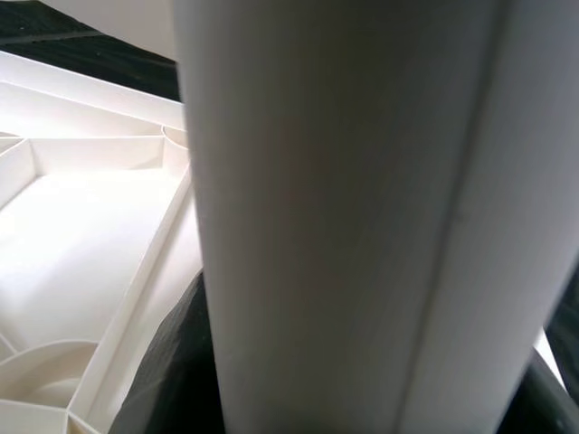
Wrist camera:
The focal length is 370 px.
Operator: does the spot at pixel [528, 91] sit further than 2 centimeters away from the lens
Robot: yes
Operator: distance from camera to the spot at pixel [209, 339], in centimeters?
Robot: 6.4 centimeters
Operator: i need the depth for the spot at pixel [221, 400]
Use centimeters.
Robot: 6.6 centimeters
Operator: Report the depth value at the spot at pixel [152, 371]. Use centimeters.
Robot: 5.9 centimeters
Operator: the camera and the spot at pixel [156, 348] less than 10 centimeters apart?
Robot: yes
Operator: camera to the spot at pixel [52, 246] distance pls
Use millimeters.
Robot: 230 millimeters
